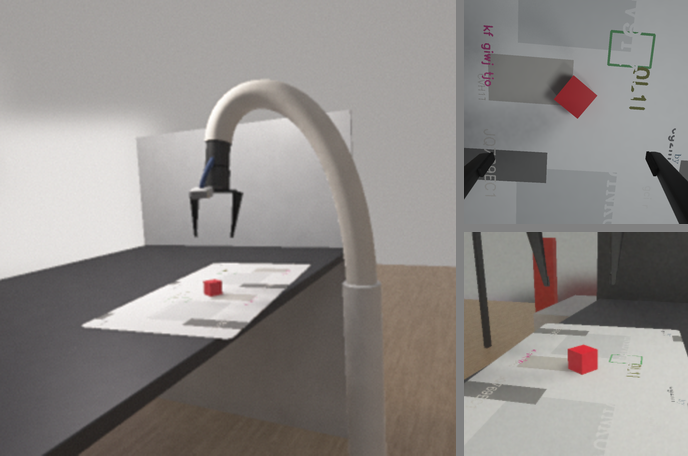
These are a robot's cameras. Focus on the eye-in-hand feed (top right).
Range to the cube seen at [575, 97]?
0.207 m.
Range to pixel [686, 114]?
0.244 m.
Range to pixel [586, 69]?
0.235 m.
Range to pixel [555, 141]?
0.253 m.
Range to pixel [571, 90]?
0.205 m.
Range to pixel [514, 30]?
0.229 m.
